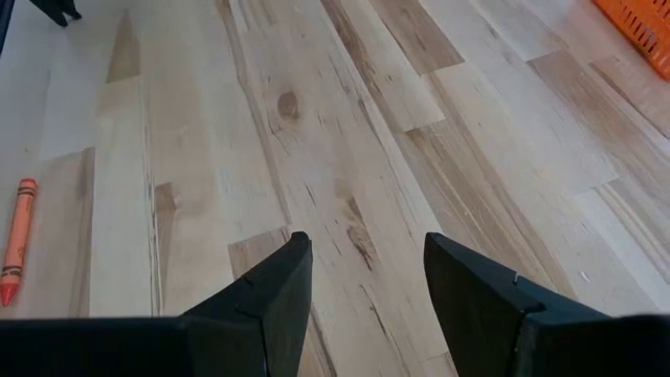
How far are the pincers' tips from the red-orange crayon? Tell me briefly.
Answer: The red-orange crayon is located 0.244 meters from the end effector's fingertips.
